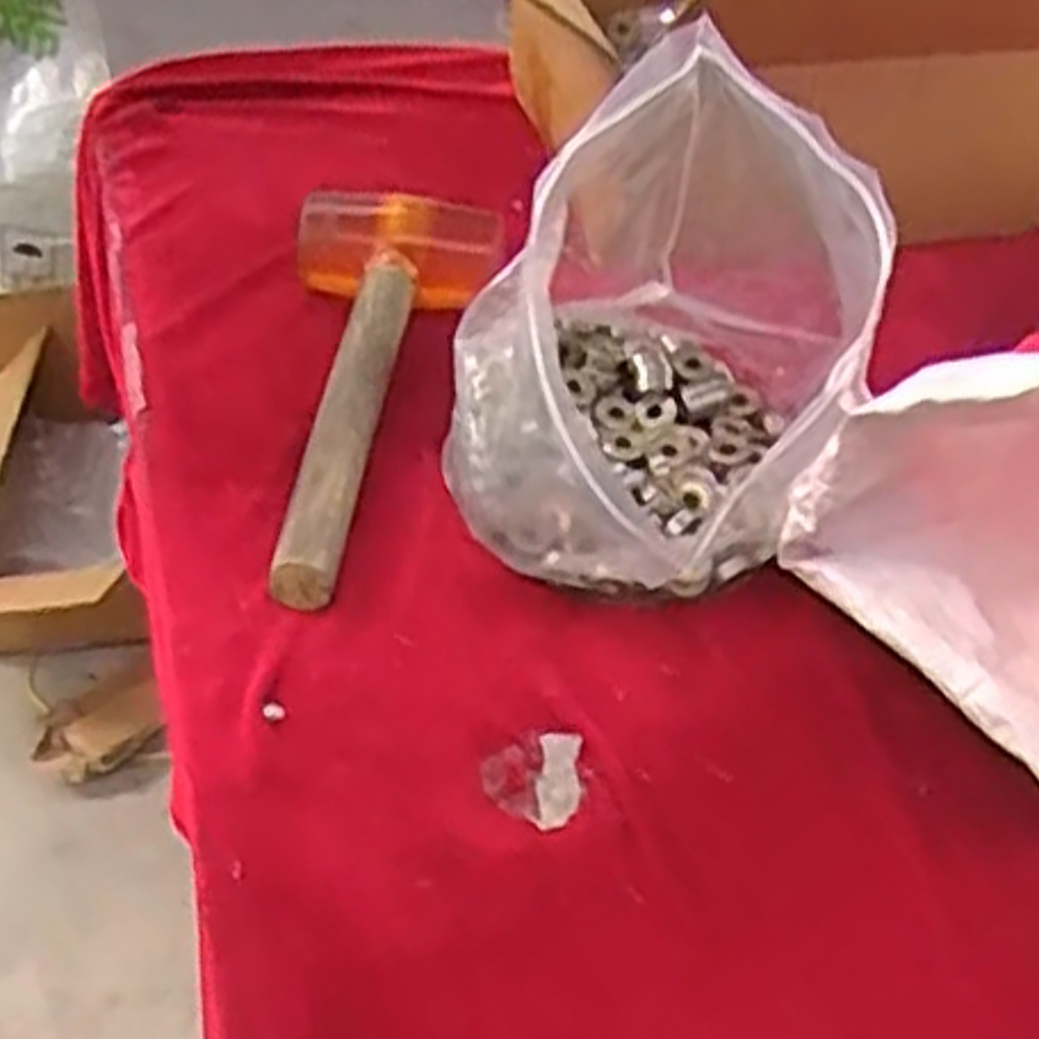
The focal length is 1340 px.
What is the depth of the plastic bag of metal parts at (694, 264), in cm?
56.2
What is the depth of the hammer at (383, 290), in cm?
65.3
